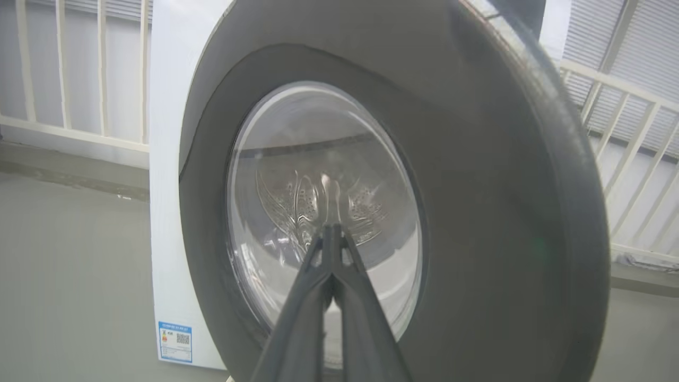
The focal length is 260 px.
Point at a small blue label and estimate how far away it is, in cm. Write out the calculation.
Pixel: (175, 343)
Opposite edges: (159, 342), (191, 341)
Span in the image = sqrt((191 - 159)^2 + (342 - 341)^2) = 32 px
Actual span: about 7.0 cm
Distance = focal length * actual span / span in the image = 260 * 7.0 / 32 = 56.9 cm
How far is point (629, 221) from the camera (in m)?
1.437
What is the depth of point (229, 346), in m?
0.352
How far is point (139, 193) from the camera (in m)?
1.251
